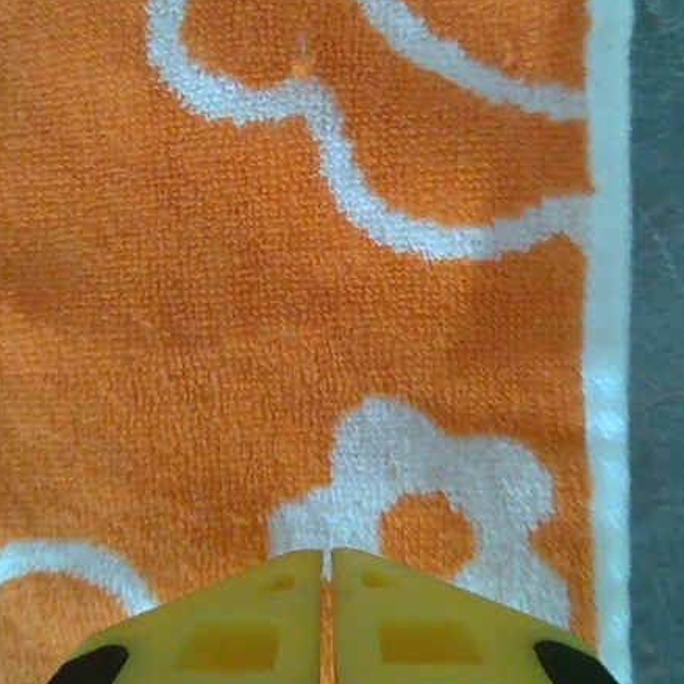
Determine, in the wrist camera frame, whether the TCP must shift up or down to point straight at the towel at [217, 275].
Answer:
Head up to aim at the towel at [217, 275].
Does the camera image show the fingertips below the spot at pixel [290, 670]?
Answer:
No.
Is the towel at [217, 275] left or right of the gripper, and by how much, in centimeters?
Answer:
2.0 centimetres to the left.
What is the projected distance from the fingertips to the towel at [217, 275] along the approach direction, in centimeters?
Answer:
3.5 centimetres along the approach axis.
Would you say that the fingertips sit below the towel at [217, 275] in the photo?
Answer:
Yes.
